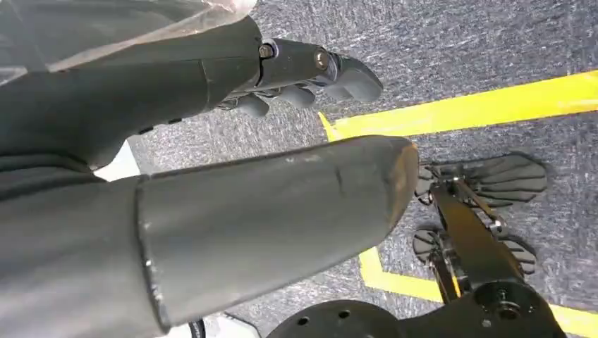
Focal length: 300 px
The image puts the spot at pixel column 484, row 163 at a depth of 530 millimeters.
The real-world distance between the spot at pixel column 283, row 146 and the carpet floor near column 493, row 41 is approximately 512 millimeters.
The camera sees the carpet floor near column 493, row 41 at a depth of 467 millimeters.
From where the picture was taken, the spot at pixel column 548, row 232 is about 528 millimeters away.
